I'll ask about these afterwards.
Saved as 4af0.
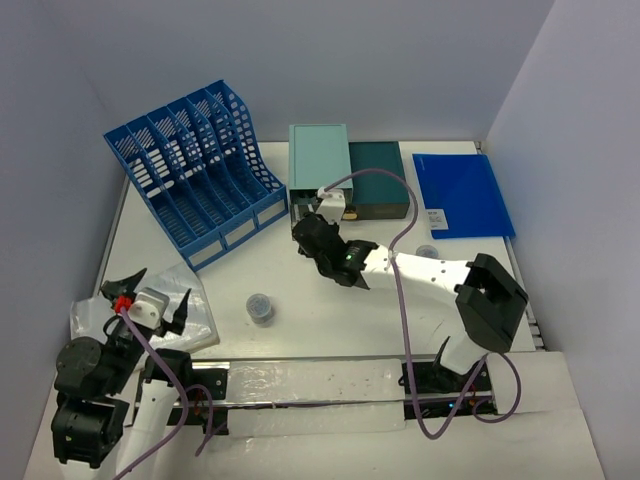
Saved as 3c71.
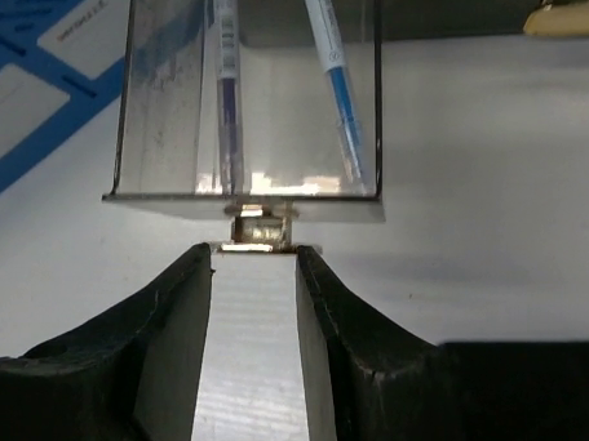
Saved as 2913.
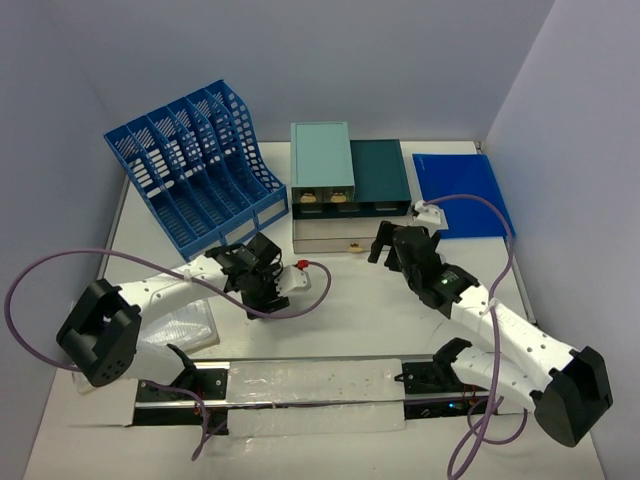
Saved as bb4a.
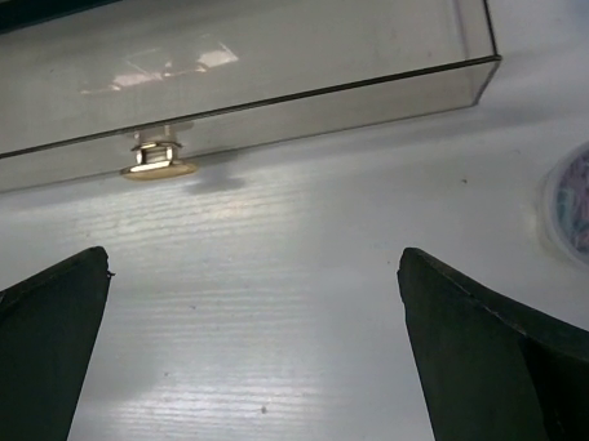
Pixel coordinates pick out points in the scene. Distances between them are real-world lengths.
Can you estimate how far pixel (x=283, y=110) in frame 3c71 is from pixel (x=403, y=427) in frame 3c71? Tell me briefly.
0.260 m or so.
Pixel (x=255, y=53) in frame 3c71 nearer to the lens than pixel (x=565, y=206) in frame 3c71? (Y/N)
N.
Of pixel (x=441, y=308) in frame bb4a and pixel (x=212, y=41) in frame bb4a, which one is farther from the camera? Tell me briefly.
Pixel (x=212, y=41) in frame bb4a is further.
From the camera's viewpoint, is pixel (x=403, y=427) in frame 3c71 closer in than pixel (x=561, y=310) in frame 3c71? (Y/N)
Y.
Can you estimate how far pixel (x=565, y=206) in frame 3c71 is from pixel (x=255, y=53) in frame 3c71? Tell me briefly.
Just about 0.189 m.
